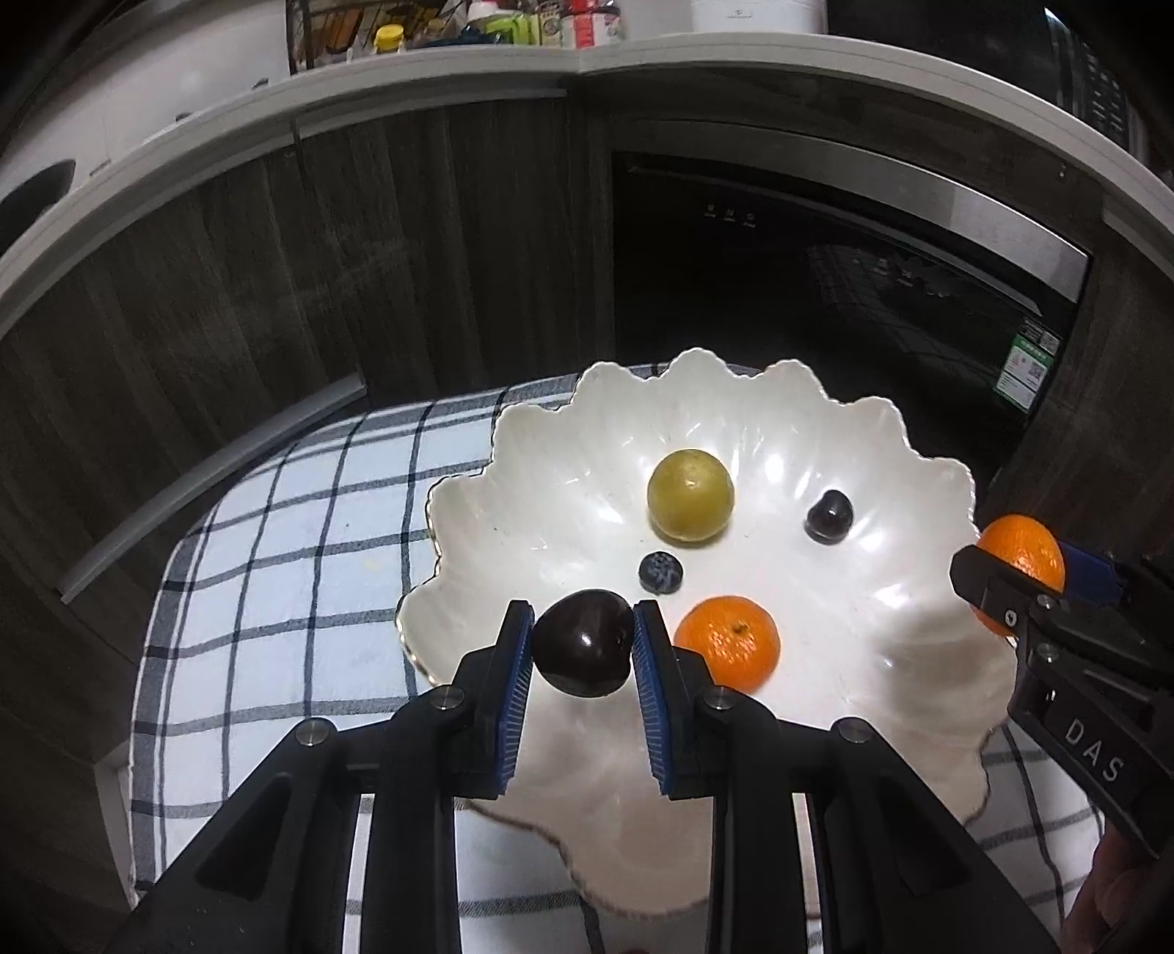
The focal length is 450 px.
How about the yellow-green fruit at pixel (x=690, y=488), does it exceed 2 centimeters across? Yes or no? yes
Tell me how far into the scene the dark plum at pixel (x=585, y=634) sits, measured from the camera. 10.7 centimeters
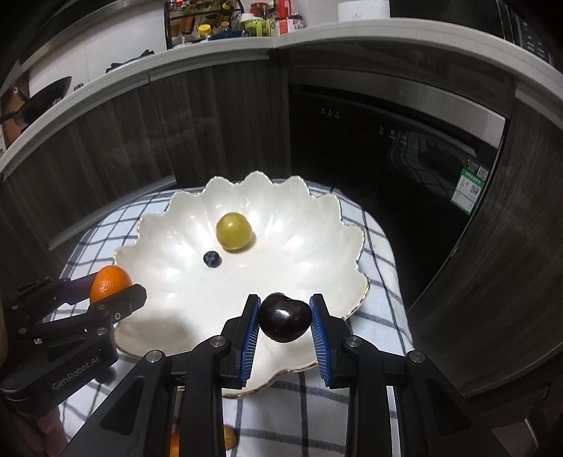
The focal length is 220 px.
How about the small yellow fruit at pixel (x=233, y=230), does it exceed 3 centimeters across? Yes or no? yes
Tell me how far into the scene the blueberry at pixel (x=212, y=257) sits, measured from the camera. 26.7 centimeters
